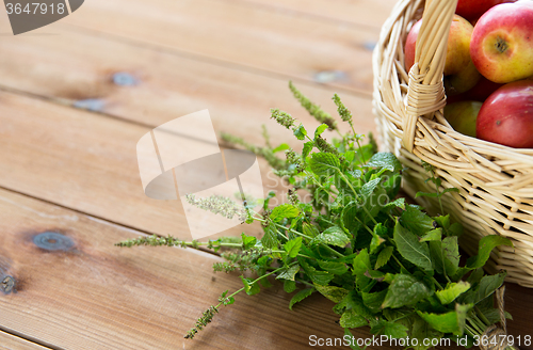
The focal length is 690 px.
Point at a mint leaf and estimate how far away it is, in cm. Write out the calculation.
Location: (448, 319)
Opposite edges: (424, 320), (465, 318)
Apparent size = sqrt((465 - 424)^2 + (320 - 318)^2) = 41 px
Actual size: about 3.0 cm
Depth = focal length * actual size / apparent size = 690 * 3.0 / 41 = 50.5 cm
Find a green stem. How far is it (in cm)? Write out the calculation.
Location: (255, 282)
Opposite edges: (214, 306), (296, 261)
Apparent size = sqrt((296 - 214)^2 + (306 - 261)^2) = 94 px
Actual size: about 7.8 cm
Depth = focal length * actual size / apparent size = 690 * 7.8 / 94 = 57.3 cm
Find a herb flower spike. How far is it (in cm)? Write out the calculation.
Location: (219, 206)
Opposite edges: (186, 196), (245, 213)
Apparent size = sqrt((245 - 186)^2 + (213 - 196)^2) = 61 px
Actual size: about 5.1 cm
Depth = focal length * actual size / apparent size = 690 * 5.1 / 61 = 57.7 cm
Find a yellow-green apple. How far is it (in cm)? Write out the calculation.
Location: (453, 56)
Opposite edges: (419, 20), (474, 84)
Apparent size = sqrt((474 - 419)^2 + (84 - 20)^2) = 84 px
Actual size: about 7.5 cm
Depth = focal length * actual size / apparent size = 690 * 7.5 / 84 = 61.6 cm
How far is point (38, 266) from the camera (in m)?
0.651
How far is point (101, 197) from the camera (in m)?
0.713
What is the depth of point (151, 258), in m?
0.661
